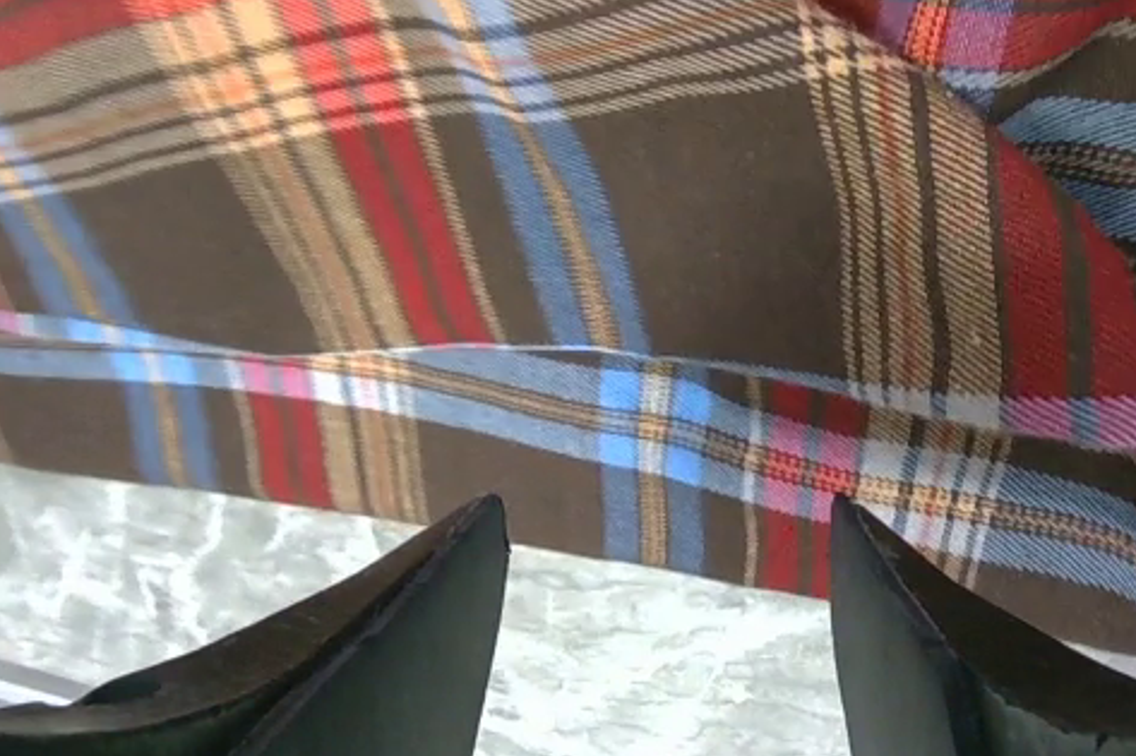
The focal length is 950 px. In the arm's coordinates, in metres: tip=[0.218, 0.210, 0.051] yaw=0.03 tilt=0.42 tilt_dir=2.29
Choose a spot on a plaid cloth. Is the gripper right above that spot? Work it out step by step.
Plaid cloth: pixel (659, 188)
Going straight down, the gripper lands at: (718, 413)
Gap right in the image ≈ -0.009 m
Gap up in the image ≈ 0.045 m
Image right, in the arm's axes = (cos(yaw), sin(yaw)) = (cos(0.03), sin(0.03)) = (1.000, 0.030)
Image up, in the arm's axes = (-sin(yaw), cos(yaw)) = (-0.030, 1.000)
Move = gap right * image right + gap up * image up = -0.009 * (1.000, 0.030) + 0.045 * (-0.030, 1.000) = (-0.010, 0.045) m
Goal = tip + move = (0.218, 0.210) + (-0.010, 0.045) = (0.208, 0.255) m
Distance to move = sqrt((-0.010)^2 + 0.045^2) = 0.046 m
Lined up (within 0.02 m)? 0.046 >= 0.02, so no
